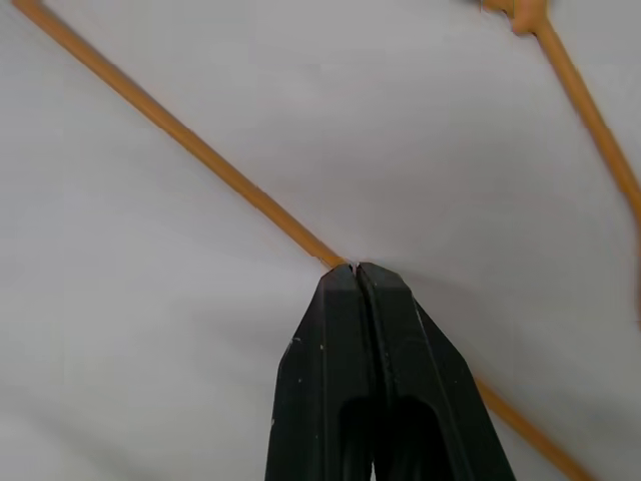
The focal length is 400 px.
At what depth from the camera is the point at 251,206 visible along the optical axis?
0.325 ft

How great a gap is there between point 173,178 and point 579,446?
5.07 inches

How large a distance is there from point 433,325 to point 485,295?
1.34 inches

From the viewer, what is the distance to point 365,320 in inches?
2.89

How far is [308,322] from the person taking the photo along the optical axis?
73 mm

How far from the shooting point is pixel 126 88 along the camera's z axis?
0.09m

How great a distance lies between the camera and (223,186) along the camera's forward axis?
0.10m

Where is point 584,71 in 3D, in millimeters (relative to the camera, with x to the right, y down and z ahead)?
(60, -38, 88)

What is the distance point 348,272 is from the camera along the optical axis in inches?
3.30

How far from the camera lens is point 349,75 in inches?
3.63

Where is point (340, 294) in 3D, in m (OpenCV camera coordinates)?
(0.005, 0.010, 0.076)

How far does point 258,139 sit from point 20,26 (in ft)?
0.21

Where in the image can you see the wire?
(201, 150)

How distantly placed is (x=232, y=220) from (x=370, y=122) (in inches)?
1.63

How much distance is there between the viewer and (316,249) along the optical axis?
100 millimetres
